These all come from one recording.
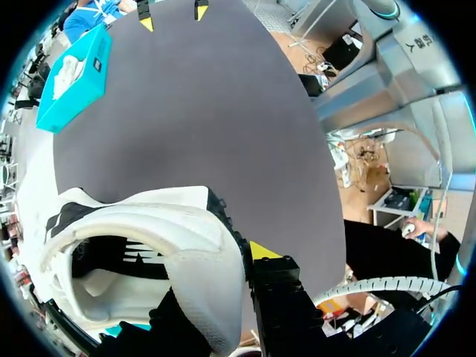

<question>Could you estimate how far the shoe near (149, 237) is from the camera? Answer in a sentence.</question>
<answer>Seen from the camera, the shoe near (149, 237) lies at a depth of 6 centimeters.</answer>
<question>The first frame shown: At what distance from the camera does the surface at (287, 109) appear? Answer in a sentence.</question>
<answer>The surface at (287, 109) appears at a camera distance of 42 centimeters.</answer>
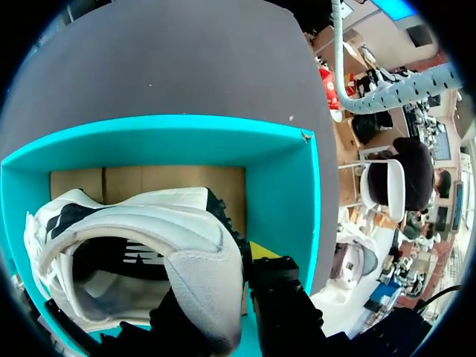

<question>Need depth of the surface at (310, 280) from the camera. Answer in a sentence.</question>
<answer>From the viewpoint of this photo, the surface at (310, 280) is 10 centimeters away.</answer>
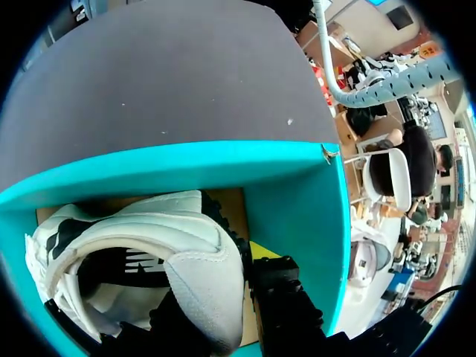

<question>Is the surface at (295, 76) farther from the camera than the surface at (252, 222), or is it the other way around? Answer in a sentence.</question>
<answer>Of the pair the surface at (295, 76) and the surface at (252, 222), the one farther out is the surface at (295, 76).</answer>
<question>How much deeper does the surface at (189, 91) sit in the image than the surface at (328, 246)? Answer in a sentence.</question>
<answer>Depth-wise, the surface at (189, 91) exceeds the surface at (328, 246) by 12 centimeters.</answer>
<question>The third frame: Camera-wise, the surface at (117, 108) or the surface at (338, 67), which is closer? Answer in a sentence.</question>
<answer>In the comparison between the surface at (117, 108) and the surface at (338, 67), the closer to the camera is the surface at (117, 108).</answer>
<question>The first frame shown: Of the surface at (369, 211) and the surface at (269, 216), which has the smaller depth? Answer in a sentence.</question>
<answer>Depth-wise, of the surface at (369, 211) and the surface at (269, 216), the nearer is the surface at (269, 216).</answer>
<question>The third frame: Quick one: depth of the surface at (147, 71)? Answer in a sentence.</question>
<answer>The surface at (147, 71) sits 17 centimeters from the camera.</answer>
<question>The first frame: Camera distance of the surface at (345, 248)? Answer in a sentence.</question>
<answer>In camera coordinates, the surface at (345, 248) has a depth of 47 centimeters.</answer>
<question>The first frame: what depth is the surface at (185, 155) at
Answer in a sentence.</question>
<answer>The distance from the camera to the surface at (185, 155) is 37 centimeters.</answer>
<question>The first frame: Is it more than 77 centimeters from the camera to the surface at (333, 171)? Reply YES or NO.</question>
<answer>NO</answer>
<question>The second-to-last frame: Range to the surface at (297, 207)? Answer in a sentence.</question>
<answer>The range from the camera to the surface at (297, 207) is 12 centimeters.</answer>
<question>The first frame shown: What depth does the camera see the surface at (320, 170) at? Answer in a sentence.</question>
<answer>The distance between the camera and the surface at (320, 170) comes out to 44 centimeters.</answer>
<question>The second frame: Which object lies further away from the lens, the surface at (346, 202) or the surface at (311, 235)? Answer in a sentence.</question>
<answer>Of the surface at (346, 202) and the surface at (311, 235), the one farther from the camera is the surface at (346, 202).</answer>
